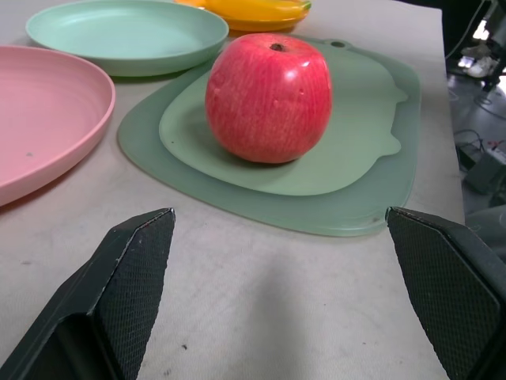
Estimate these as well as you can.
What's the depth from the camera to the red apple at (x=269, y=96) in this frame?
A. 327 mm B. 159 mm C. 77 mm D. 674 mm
B
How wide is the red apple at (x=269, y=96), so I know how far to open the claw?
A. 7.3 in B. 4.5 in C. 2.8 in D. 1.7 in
C
